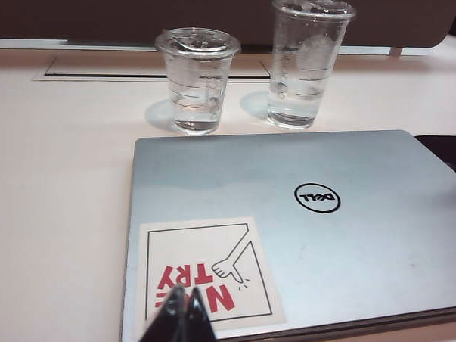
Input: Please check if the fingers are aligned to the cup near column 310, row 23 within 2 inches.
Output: No.
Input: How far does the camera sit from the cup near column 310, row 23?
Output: 14.8 inches.
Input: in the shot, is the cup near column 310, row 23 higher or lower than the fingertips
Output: Higher.
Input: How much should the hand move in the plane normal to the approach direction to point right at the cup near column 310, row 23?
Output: Right 4.1 inches; up 1.2 inches.
